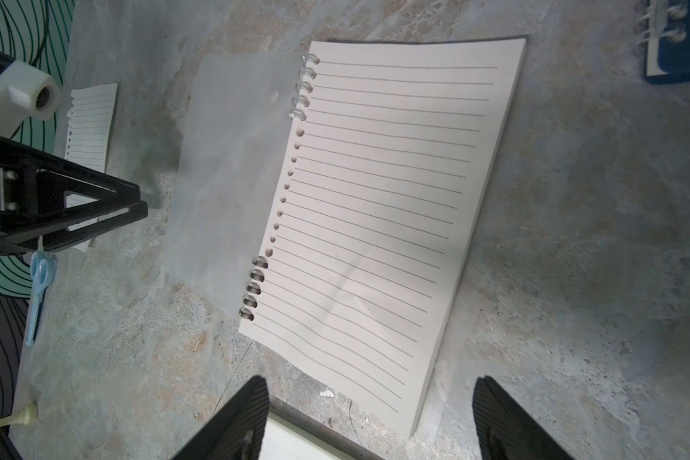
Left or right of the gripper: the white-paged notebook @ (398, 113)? Right.
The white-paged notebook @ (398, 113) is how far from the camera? 0.180m.
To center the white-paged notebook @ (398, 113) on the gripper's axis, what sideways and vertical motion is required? Right by 0.020m, then up by 0.077m.
